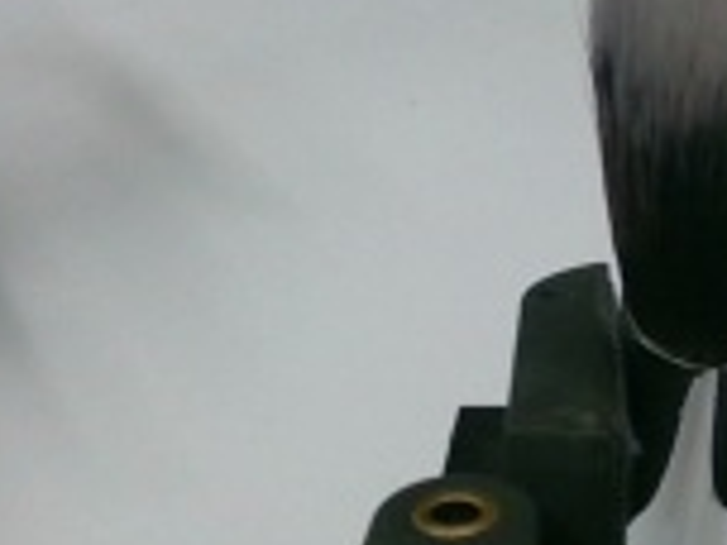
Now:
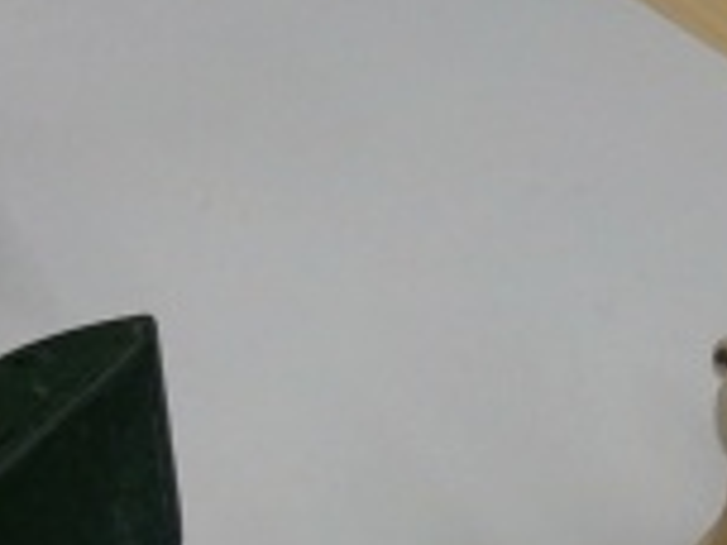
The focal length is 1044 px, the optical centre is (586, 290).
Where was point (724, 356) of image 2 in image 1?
out of view
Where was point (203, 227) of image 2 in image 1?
[415, 124]
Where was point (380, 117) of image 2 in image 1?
[565, 12]
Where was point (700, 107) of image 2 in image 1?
out of view
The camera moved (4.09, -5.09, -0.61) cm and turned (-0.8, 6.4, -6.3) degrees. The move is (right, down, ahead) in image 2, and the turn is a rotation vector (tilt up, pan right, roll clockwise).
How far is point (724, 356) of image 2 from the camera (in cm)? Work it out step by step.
Match in image 1: out of view, so can't triangulate
Estimated depth ≈ 20.9 cm
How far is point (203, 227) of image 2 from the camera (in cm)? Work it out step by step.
Match in image 1: (415, 124)
Lens distortion: small
Corrected for the turn = (415, 124) rotated by (0.8, -6.4, 6.3) degrees = (313, 80)
Parallax in y = 80 - 227 = -147 px
Pixels from centre = 80 - 290 = -210 px
Depth = (focal length · move down - pixels from centre · move ahead) / parallax = (1044 · (-5.09) - (-210) · (-0.61)) / (-147) = (-5313.96 - 128.1) / (-147) = -5442.06 / (-147) = 37.0 cm
